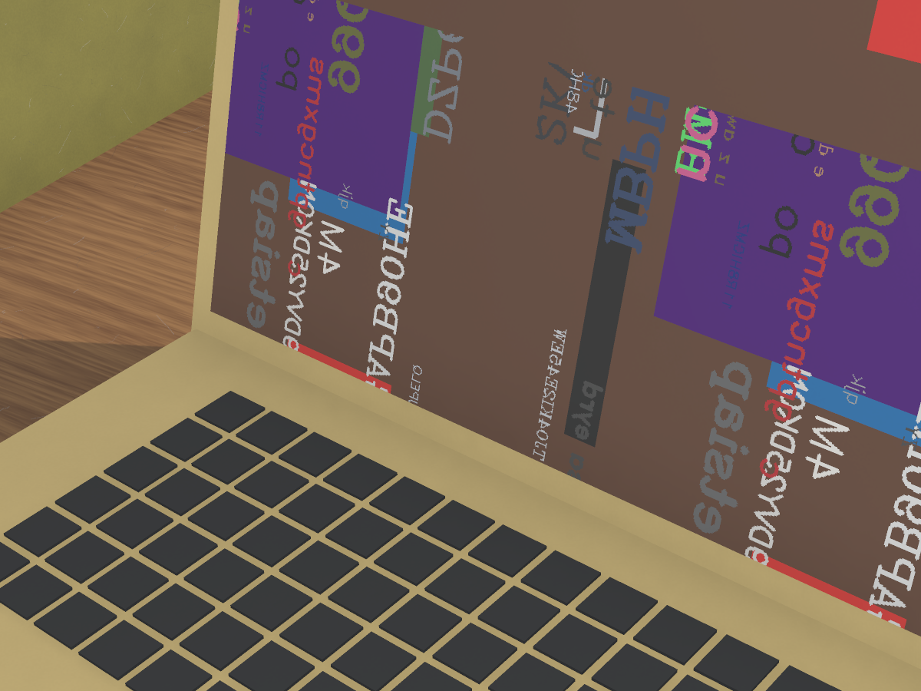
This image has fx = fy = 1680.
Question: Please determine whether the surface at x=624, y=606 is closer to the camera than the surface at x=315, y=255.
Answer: Yes

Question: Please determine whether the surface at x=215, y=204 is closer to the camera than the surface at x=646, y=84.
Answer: No

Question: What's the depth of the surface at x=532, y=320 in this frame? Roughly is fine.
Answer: Approx. 49 centimetres

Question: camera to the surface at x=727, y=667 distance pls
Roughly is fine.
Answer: Approx. 44 centimetres

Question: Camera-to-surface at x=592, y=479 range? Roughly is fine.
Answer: Approx. 49 centimetres

